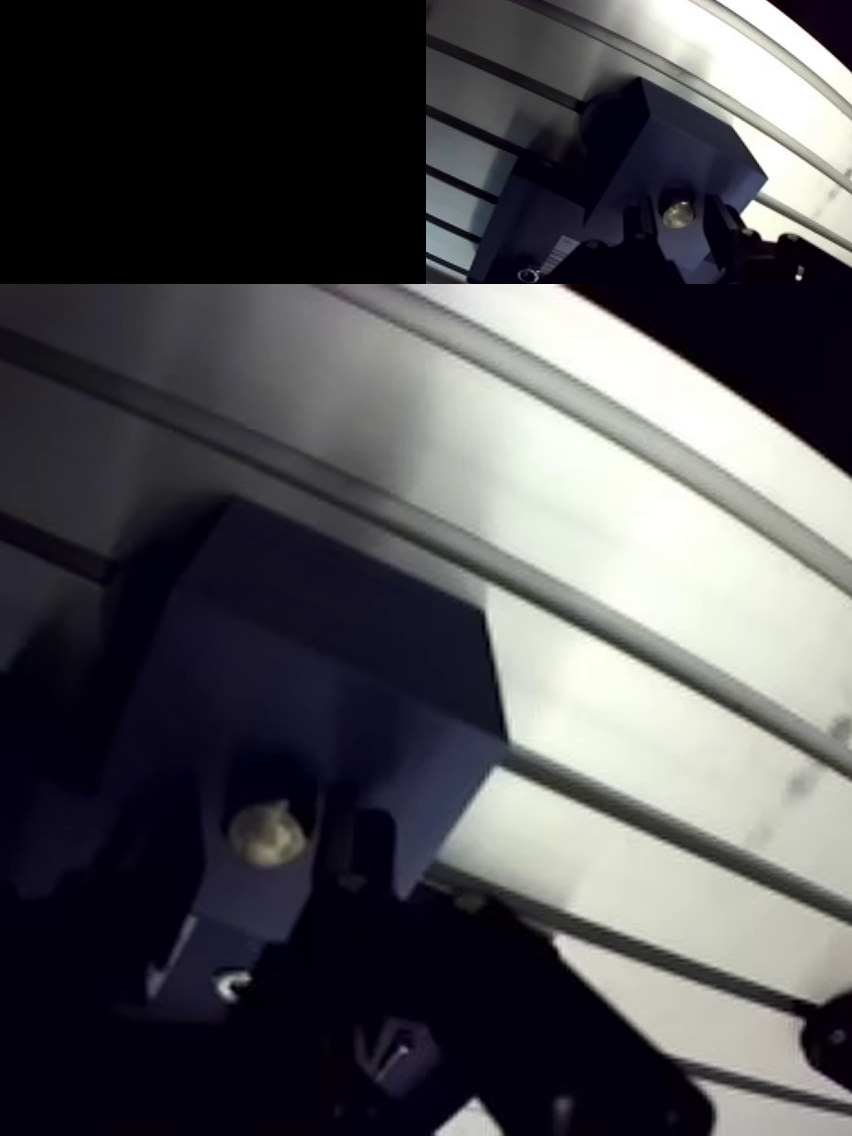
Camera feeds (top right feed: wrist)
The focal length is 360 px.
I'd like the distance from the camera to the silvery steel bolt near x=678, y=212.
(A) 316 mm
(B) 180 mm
(B) 180 mm
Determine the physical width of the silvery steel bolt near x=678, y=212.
16 mm
